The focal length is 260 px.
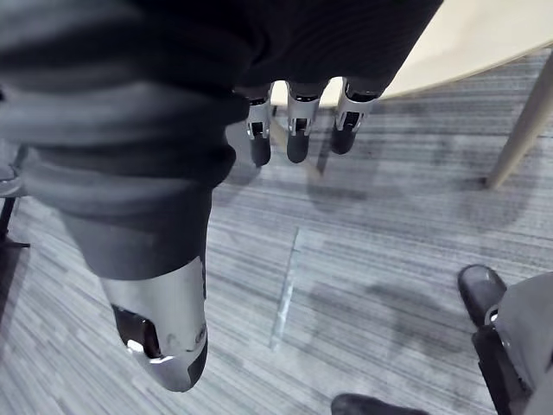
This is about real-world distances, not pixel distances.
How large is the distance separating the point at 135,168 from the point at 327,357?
2.172 ft

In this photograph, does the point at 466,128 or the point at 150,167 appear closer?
the point at 150,167

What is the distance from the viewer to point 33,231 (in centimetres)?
152.6

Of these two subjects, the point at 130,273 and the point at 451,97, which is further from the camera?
the point at 451,97

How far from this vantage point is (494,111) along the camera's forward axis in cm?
52.4

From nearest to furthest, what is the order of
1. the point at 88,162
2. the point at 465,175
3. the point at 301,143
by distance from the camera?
the point at 88,162 < the point at 301,143 < the point at 465,175

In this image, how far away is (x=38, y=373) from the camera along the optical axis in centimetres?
122.7

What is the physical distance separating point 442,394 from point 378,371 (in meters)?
0.115

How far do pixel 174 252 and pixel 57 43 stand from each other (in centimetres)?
4.1

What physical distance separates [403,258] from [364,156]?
0.251 metres

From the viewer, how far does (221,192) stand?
0.831 meters

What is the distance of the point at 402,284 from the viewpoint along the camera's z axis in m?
0.551

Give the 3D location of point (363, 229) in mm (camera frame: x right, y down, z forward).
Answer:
(217, 29, 605)

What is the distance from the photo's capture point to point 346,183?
0.640m

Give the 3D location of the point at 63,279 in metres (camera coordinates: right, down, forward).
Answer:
(-0.990, 0.301, 1.239)

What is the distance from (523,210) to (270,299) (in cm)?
56.6

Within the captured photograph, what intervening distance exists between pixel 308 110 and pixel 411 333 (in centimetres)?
55.4

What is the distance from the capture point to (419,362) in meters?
0.515

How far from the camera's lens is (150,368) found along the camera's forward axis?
70 mm

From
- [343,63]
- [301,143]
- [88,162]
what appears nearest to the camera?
[88,162]

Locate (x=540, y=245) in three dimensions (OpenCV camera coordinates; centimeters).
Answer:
(48.8, 5.1, 46.1)

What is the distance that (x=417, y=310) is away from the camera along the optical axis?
531 mm

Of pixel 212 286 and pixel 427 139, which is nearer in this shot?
pixel 427 139
